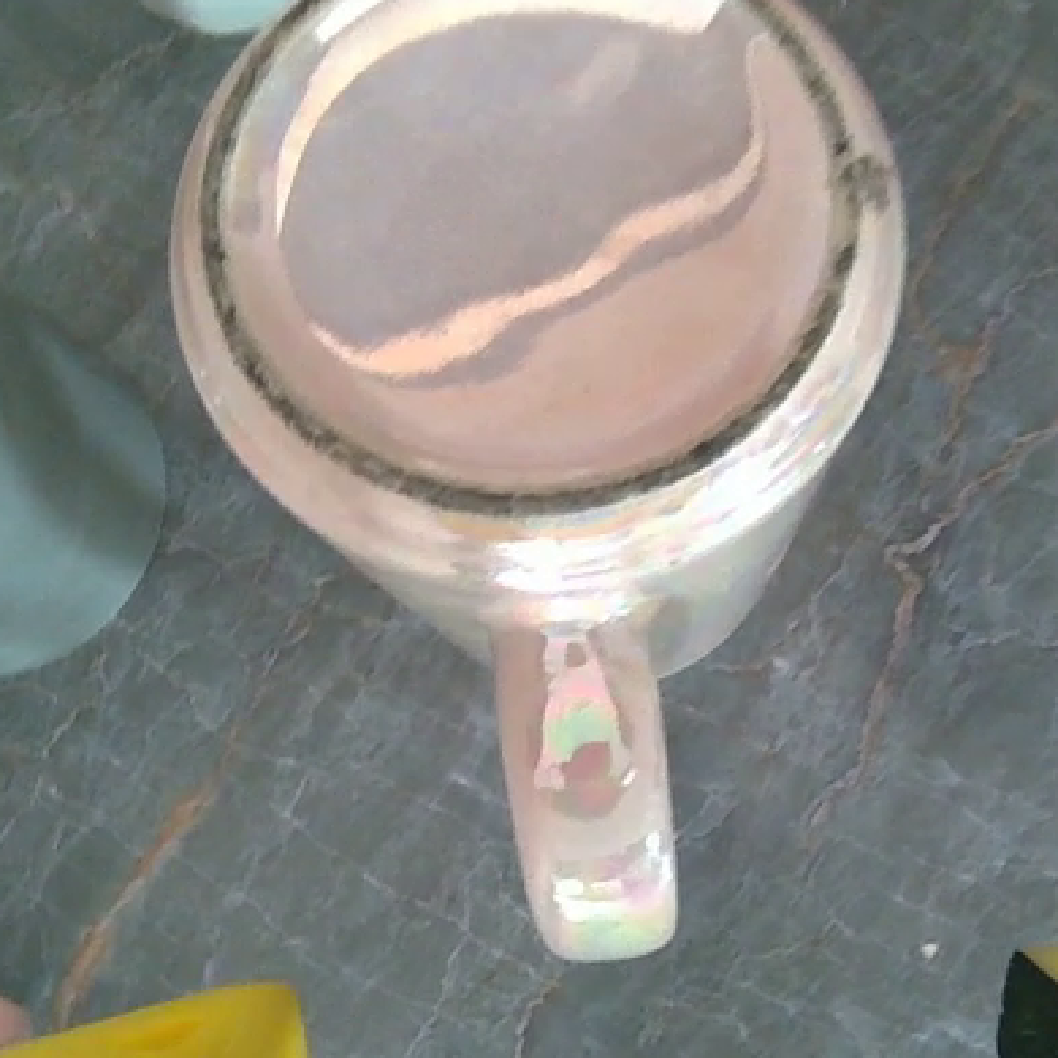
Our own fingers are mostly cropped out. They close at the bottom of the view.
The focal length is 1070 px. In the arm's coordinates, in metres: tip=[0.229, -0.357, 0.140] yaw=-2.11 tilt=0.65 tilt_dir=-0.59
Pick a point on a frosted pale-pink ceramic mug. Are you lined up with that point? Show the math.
Frosted pale-pink ceramic mug: pixel (543, 242)
Spot straight below the gripper: (641, 955)
Gap right in the picture ≈ -0.010 m
Gap up in the picture ≈ 0.078 m
Picture right, in the arm's axes = (cos(yaw), sin(yaw)) = (cos(-2.11), sin(-2.11)) = (-0.513, -0.858)
Picture up, in the arm's axes = (-sin(yaw), cos(yaw)) = (0.858, -0.513)
Move = gap right × picture right + gap up × picture up = -0.010 × (-0.513, -0.858) + 0.078 × (0.858, -0.513) = (0.072, -0.031) m
Goal = tip + move = (0.229, -0.357) + (0.072, -0.031) = (0.301, -0.388) m
Length of the move = √(0.072² + (-0.031)²) = 0.078 m
Lined up (within 0.02 m)? 0.078 ≥ 0.02, so no
